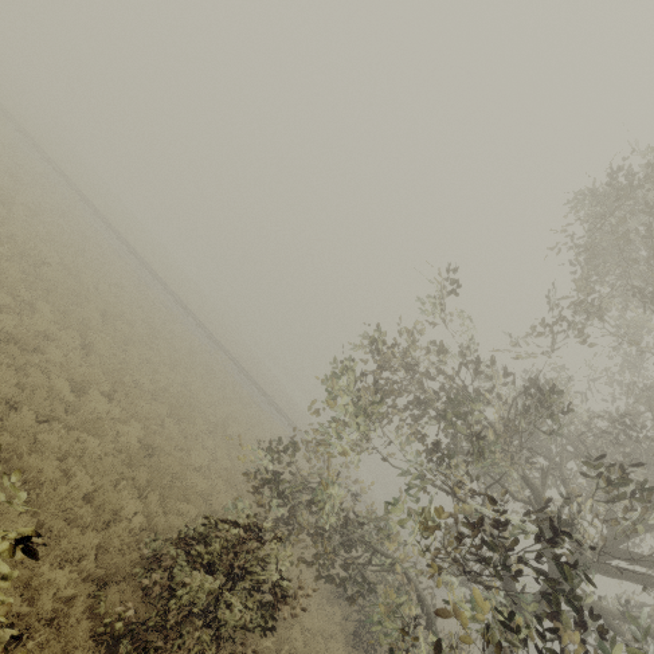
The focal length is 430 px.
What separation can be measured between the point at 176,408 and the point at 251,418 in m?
9.56

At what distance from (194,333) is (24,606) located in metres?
24.6

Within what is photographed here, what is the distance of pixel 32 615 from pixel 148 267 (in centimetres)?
2744

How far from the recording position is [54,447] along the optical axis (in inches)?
337

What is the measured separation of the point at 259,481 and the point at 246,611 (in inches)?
160

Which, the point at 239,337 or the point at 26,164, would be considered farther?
the point at 239,337

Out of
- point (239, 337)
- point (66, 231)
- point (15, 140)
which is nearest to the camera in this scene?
point (66, 231)

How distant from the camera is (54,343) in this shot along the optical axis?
1184 cm

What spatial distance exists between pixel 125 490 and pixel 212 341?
22522mm

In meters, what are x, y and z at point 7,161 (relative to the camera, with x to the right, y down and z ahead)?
(-14.70, -7.57, 21.56)

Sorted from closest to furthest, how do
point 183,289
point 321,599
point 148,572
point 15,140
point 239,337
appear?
point 148,572
point 321,599
point 15,140
point 183,289
point 239,337

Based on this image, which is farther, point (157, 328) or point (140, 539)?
point (157, 328)

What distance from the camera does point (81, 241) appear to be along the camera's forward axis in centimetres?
2327

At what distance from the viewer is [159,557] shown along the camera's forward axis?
7991mm

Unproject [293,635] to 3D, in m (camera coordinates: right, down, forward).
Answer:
(-0.80, 7.63, 10.37)

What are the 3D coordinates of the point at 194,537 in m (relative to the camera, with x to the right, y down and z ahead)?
(-2.40, 3.87, 7.91)

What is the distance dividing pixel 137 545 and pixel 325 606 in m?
8.25

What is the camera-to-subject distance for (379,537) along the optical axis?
11.6 metres

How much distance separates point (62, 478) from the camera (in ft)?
26.4

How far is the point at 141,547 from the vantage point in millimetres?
8017

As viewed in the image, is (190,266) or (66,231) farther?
(190,266)

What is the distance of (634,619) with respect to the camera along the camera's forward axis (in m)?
4.40

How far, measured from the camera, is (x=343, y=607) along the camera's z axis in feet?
47.6
